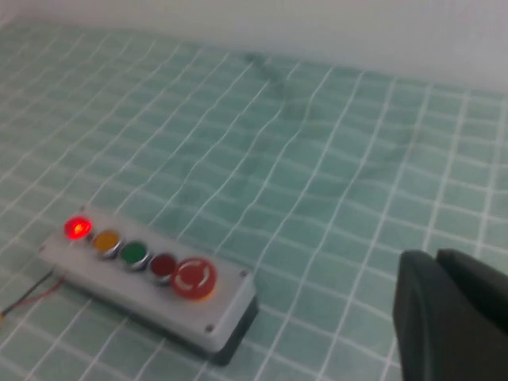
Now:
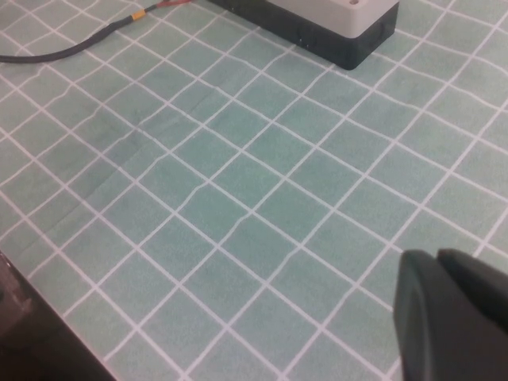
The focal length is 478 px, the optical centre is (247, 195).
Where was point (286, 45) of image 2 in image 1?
[157, 340]
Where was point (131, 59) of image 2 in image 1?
out of view
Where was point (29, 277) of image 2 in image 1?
out of view
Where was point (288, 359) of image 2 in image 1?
out of view
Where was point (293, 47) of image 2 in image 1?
[163, 341]
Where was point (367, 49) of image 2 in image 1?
[235, 343]
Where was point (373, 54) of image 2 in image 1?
[243, 342]
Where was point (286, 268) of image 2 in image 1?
out of view
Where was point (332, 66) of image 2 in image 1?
[206, 363]
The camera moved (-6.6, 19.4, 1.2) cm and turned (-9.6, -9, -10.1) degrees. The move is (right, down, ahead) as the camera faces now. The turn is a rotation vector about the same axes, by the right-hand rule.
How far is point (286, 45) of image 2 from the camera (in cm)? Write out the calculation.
In image 1: (157, 340)
Lens distortion: small
Without the rotation = (157, 340) rotated by (9.6, 9, 10.1) degrees = (219, 244)
Parallax in y = 244 - 45 = 199 px
Pixels from centre = 244 - 195 = 49 px
Depth = (focal length × move down - pixels from centre × move ahead) / parallax = (478 × 19.4 - 49 × 1.2) / 199 = (9273.2 - 58.8) / 199 = 9214.4 / 199 = 46.3 cm
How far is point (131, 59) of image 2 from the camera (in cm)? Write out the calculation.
In image 1: out of view, so can't triangulate
Estimated depth ≈ 48.5 cm
